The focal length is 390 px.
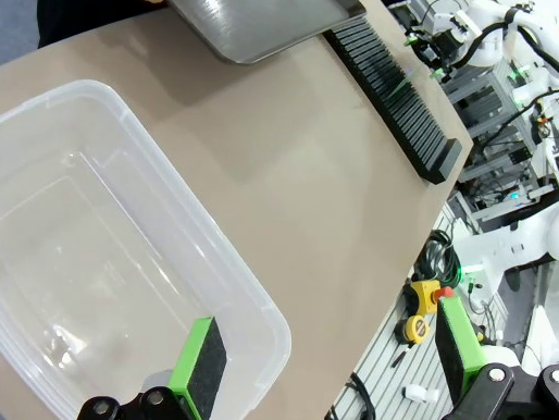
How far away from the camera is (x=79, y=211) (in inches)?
15.08

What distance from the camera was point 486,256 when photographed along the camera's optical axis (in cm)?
95.8

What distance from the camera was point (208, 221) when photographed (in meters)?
0.36

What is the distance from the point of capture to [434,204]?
0.81 metres

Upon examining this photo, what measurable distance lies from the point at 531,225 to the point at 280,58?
2.465 ft

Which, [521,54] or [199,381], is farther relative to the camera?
[521,54]

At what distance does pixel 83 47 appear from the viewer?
17.09 inches

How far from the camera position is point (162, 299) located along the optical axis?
0.41 meters

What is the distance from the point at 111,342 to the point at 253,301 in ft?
0.51

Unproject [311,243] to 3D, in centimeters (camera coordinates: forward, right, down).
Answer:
(56.5, 4.6, 4.8)

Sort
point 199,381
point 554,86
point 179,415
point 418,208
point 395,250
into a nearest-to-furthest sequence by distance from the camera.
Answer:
point 179,415 → point 199,381 → point 395,250 → point 418,208 → point 554,86

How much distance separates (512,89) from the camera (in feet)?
7.50

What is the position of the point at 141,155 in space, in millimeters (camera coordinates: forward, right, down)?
(350, -128, -51)

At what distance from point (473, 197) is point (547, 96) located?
3.361ft

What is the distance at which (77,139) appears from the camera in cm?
38.6

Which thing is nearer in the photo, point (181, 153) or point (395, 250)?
point (181, 153)

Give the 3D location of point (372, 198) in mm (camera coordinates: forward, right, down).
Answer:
(685, 164, -20)

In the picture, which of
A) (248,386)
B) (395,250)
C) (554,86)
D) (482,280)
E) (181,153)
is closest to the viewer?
(248,386)

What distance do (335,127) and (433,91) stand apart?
48.4 centimetres

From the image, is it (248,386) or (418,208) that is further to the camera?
(418,208)

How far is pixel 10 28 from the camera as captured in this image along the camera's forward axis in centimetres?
120.5

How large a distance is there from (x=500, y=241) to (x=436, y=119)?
14.41 inches

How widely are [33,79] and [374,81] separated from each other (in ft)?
2.13
